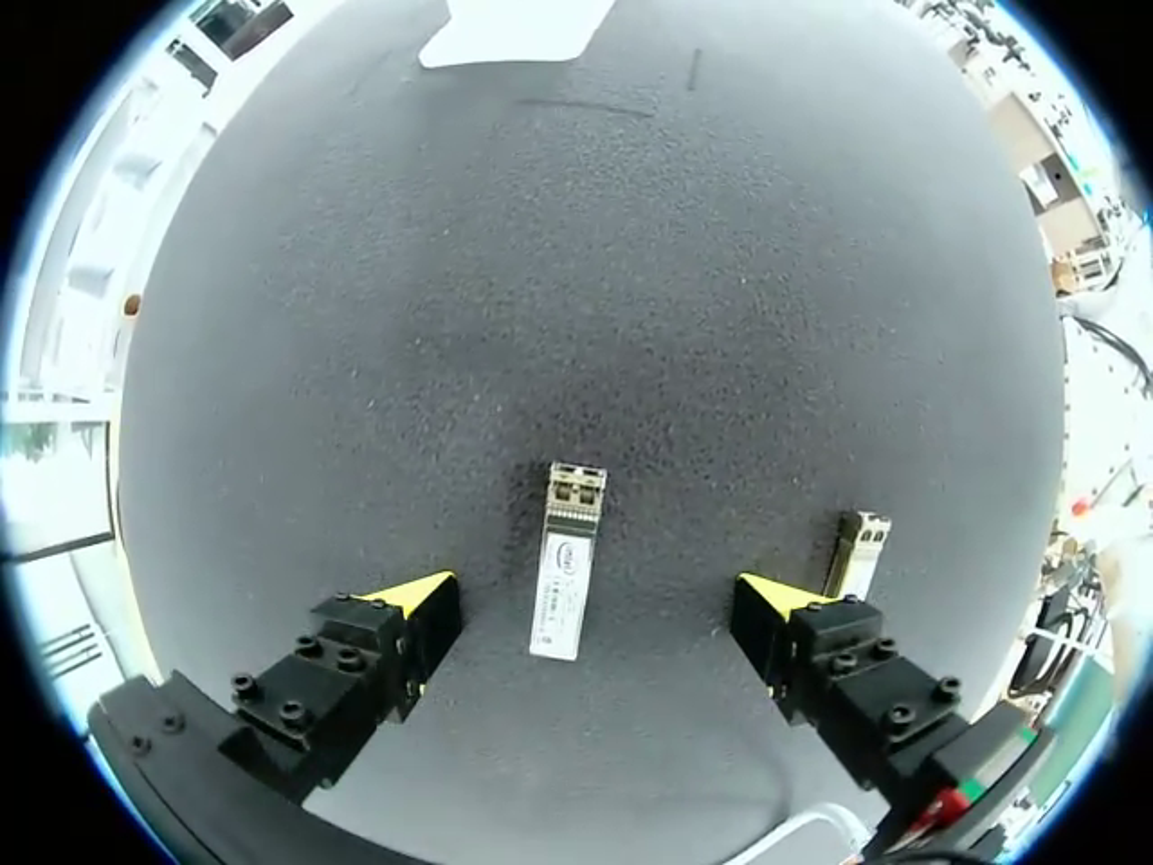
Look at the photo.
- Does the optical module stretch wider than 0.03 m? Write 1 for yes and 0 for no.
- 0
